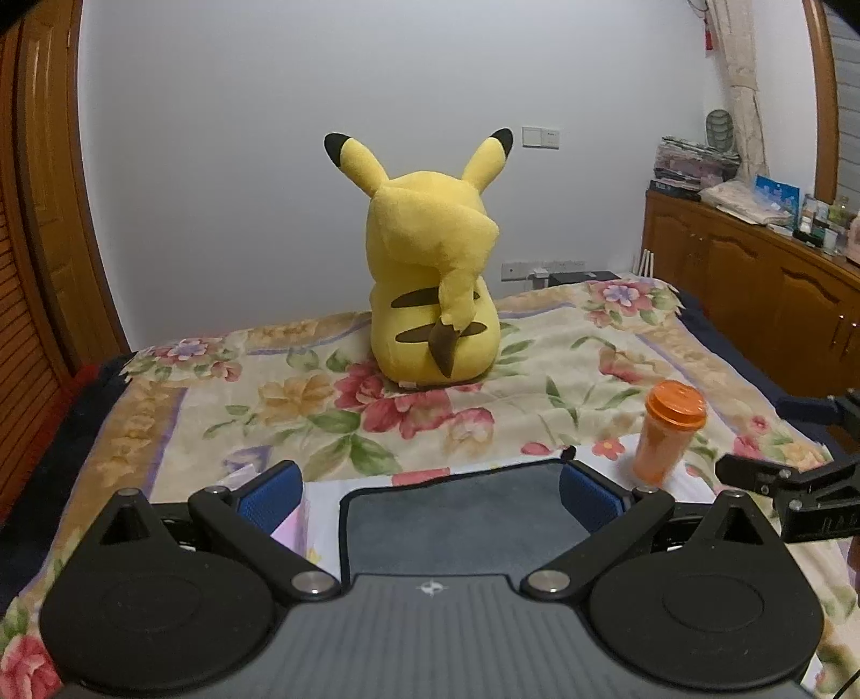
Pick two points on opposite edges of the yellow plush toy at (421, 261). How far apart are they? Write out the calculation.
Physical size ≈ 36.3 cm
Endpoints: (419, 171), (425, 387)
Size in pixels = √((425 - 419)² + (387 - 171)²) = 216 px
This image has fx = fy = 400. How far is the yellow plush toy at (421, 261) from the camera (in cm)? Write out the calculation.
Depth = focal length × physical size / size in pixels = 400 × 36.3 / 216 = 67.2 cm
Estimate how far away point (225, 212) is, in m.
1.337
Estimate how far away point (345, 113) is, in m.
1.246
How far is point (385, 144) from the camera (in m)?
1.344
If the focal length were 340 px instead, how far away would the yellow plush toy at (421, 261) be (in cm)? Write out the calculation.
Depth = focal length × physical size / size in pixels = 340 × 36.3 / 216 = 57.1 cm
